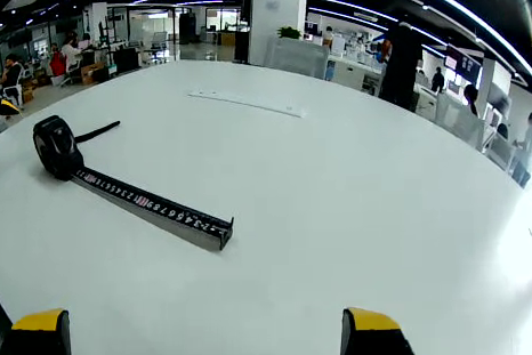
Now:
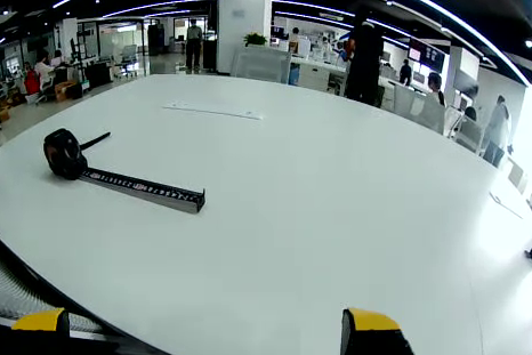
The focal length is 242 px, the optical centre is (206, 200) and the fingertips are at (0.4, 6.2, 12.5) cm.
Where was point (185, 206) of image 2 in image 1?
[204, 239]
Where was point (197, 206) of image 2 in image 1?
[220, 241]
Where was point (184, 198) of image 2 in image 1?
[202, 226]
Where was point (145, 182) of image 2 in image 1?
[151, 195]
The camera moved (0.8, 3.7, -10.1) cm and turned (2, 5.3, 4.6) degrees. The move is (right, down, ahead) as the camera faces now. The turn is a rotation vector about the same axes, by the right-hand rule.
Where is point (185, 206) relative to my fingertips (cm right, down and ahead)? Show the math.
Same point in image 1: (204, 239)
Lens distortion: small
Corrected for the turn = (204, 239) rotated by (-2, -5.3, -4.6) degrees = (185, 249)
Disparity in y = 249 - 206 = 43 px
Pixels from centre = 249 - 200 = 49 px
Depth = (focal length * move down - pixels from centre * move ahead) / disparity = (242 * 3.7 - 49 * (-10.1)) / 43 = (895.4 - (-494.9)) / 43 = 1390.3 / 43 = 32.3 cm
Right of the camera = (x - centre x) * depth / focal length = (185 - 206) * 32.3 / 242 = -2.8 cm
Down from the camera = (y - centre y) * depth / focal length = (206 - 200) * 32.3 / 242 = 0.8 cm
From the fingertips = (right, down, depth) - fingertips = (-2.8, 0.8, 32.3) - (0.4, 6.2, 12.5) = (-3.2, -5.4, 19.8) cm
Between the fingers? no
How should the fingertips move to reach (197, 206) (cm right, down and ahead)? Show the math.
Same point in image 1: (220, 241)
Lens distortion: small
Corrected for the turn = (220, 241) rotated by (-2, -5.3, -4.6) degrees = (201, 249)
Disparity in y = 249 - 206 = 43 px
Pixels from centre = 249 - 200 = 49 px
Depth = (focal length * move down - pixels from centre * move ahead) / disparity = (242 * 3.7 - 49 * (-10.1)) / 43 = (895.4 - (-494.9)) / 43 = 1390.3 / 43 = 32.3 cm
Right of the camera = (x - centre x) * depth / focal length = (197 - 206) * 32.3 / 242 = -1.2 cm
Down from the camera = (y - centre y) * depth / focal length = (206 - 200) * 32.3 / 242 = 0.8 cm
From the fingertips = (right, down, depth) - fingertips = (-1.2, 0.8, 32.3) - (0.4, 6.2, 12.5) = (-1.6, -5.4, 19.8) cm
Between the fingers? no
